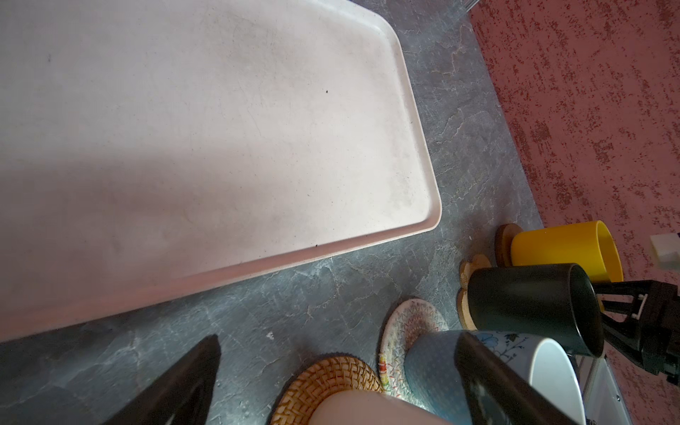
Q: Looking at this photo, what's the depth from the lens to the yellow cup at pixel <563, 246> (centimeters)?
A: The camera is 30.9 centimeters from the yellow cup at pixel <563, 246>.
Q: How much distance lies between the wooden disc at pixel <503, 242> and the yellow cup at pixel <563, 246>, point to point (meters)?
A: My estimate is 0.069 meters.
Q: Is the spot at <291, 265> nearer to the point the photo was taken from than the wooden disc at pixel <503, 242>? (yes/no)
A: yes
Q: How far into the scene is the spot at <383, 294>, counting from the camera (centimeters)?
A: Somewhere near 23.7 centimeters.
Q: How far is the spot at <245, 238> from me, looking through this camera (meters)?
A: Looks like 0.178 meters.
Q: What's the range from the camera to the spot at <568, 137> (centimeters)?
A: 48.4 centimeters or so.
